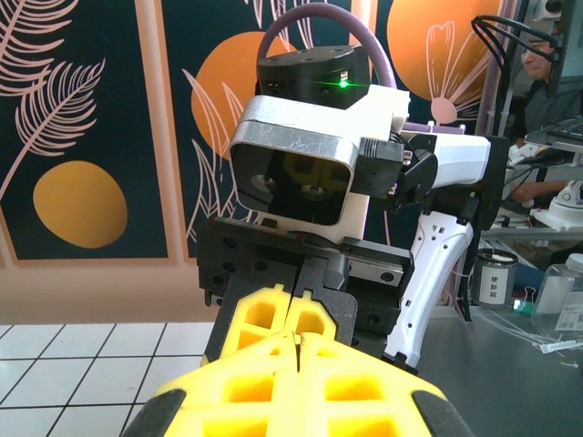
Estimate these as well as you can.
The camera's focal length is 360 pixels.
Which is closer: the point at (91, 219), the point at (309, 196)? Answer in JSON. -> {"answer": "point at (309, 196)"}
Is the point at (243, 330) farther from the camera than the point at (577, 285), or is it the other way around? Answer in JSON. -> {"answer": "point at (577, 285)"}
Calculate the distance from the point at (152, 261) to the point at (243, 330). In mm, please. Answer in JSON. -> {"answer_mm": 673}
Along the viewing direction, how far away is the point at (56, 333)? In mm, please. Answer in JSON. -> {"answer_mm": 686}
